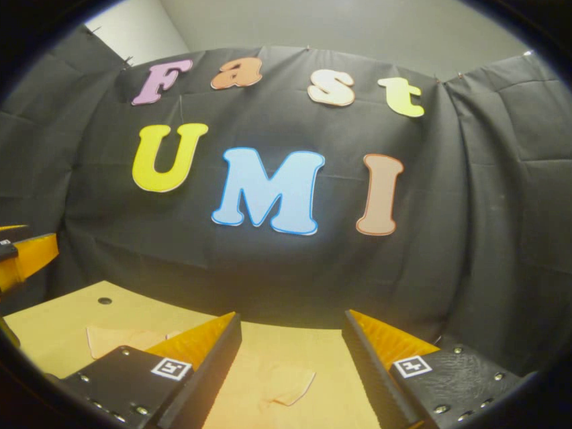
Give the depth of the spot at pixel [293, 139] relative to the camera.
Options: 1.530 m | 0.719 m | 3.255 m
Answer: 0.719 m
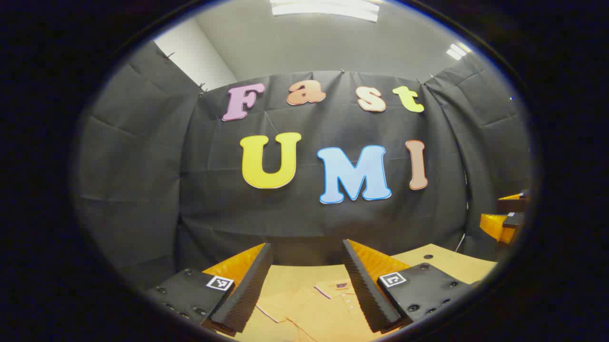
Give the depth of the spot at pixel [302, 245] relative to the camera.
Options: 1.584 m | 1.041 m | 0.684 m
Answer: 0.684 m
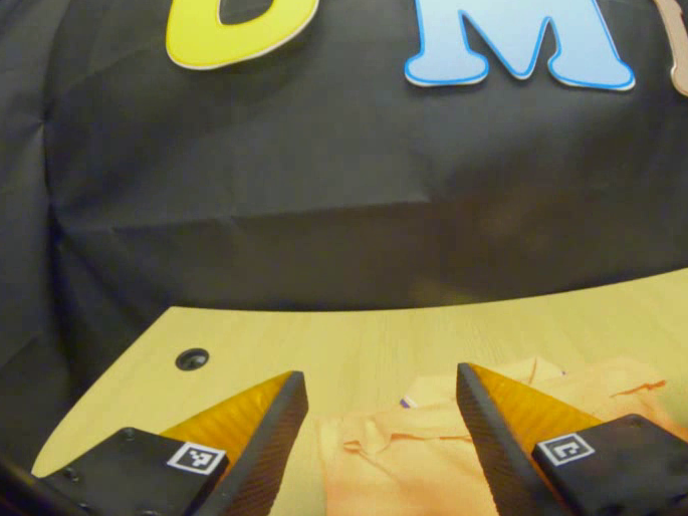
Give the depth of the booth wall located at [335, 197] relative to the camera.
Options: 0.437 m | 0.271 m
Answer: 0.437 m
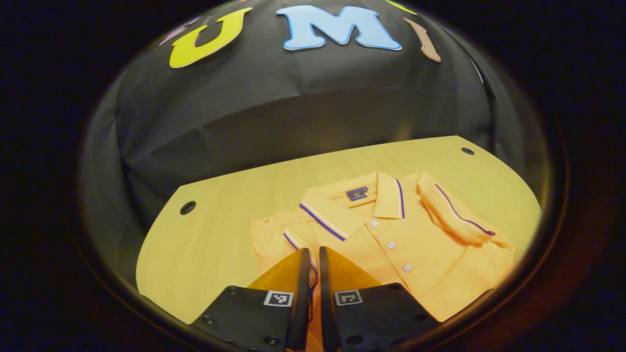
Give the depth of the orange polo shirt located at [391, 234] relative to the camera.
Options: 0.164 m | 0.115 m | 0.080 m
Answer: 0.164 m
